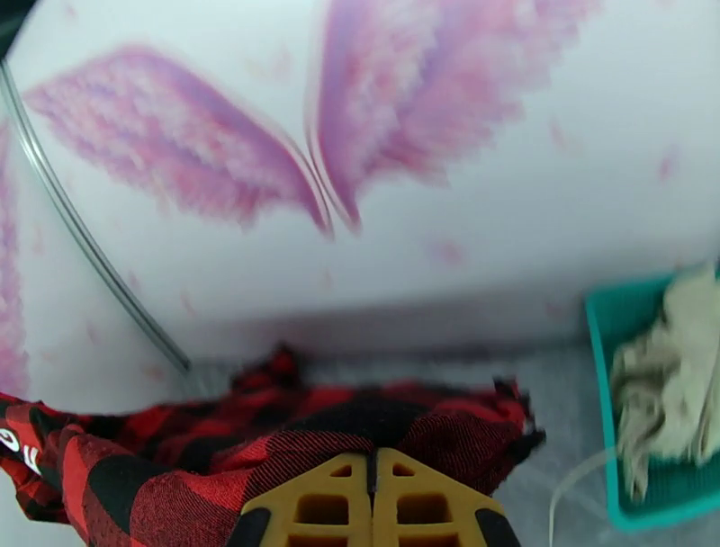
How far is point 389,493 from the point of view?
68 mm

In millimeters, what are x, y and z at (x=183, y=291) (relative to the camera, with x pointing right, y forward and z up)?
(-383, 707, -32)

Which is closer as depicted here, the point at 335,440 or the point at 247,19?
the point at 335,440

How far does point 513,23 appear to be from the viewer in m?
0.299

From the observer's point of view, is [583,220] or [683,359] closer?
[683,359]

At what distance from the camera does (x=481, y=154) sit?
408 mm

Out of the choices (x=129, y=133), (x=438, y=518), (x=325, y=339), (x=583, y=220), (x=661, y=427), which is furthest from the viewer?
(x=325, y=339)

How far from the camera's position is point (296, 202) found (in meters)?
0.511

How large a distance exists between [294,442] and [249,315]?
0.651m

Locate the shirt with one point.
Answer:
(180, 450)

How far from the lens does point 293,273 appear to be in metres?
0.601

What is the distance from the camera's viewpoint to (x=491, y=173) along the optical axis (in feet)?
1.380

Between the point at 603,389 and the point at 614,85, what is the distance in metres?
0.348

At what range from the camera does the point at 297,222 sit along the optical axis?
532 millimetres

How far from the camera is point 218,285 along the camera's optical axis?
0.667m

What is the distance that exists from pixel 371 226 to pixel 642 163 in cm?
37.2

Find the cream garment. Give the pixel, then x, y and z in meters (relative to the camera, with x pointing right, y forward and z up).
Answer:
[661,387], at (0.321, 0.304, -0.123)

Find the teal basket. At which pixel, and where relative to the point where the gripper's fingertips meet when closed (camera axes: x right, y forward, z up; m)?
(612, 324), offset (0.365, 0.394, -0.025)

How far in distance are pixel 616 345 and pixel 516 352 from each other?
17.4 cm

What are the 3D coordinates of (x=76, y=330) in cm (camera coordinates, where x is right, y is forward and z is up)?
(-65.0, 63.2, -12.2)
